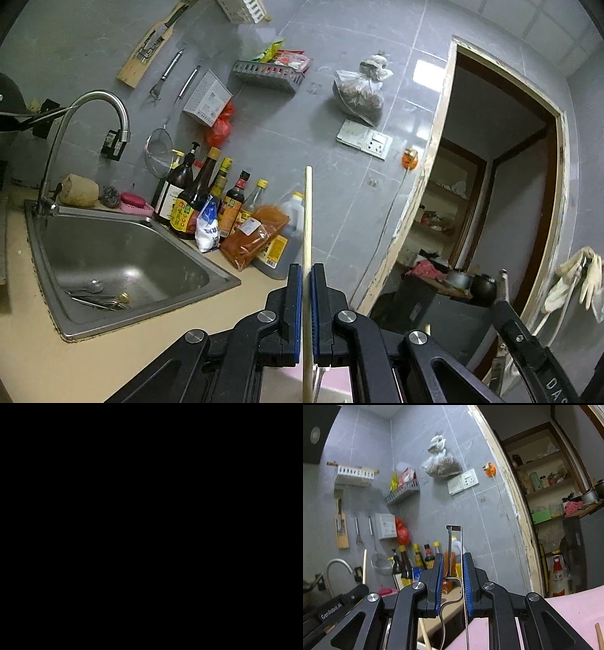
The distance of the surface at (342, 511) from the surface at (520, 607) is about 35.1 in.
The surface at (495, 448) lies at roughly 25.2 in from the camera.
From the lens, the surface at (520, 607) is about 2.6 in away.
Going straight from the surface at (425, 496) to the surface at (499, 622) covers 34.7 in.
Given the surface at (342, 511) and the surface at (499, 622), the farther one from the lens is the surface at (342, 511).
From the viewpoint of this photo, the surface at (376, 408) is 36.4 in away.
